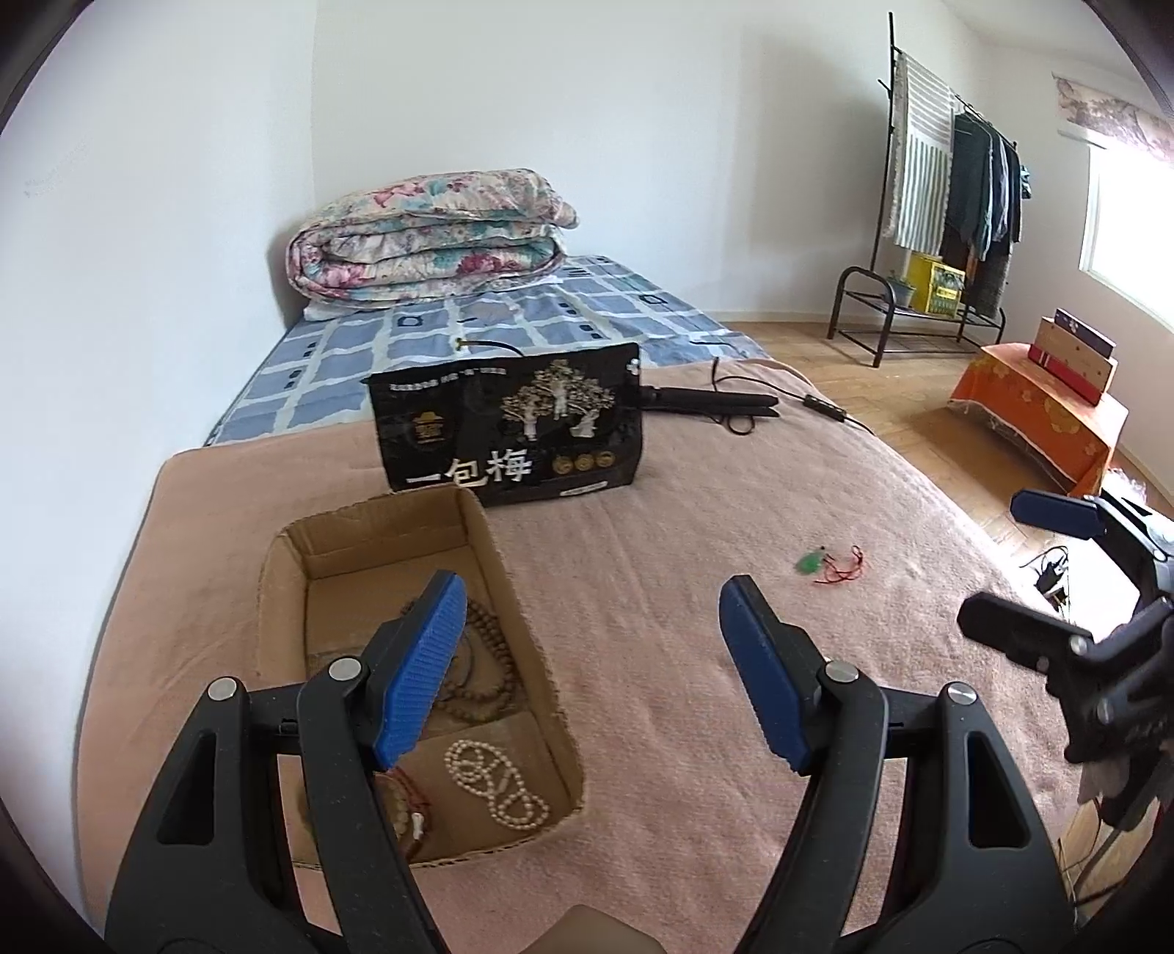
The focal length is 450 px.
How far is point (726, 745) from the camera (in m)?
0.238
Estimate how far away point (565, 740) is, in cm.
19.6
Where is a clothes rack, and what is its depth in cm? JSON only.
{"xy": [963, 319], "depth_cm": 180.6}
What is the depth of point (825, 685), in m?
0.067
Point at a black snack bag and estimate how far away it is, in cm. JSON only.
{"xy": [511, 428], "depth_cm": 39.0}
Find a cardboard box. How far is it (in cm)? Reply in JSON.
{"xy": [344, 571], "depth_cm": 33.4}
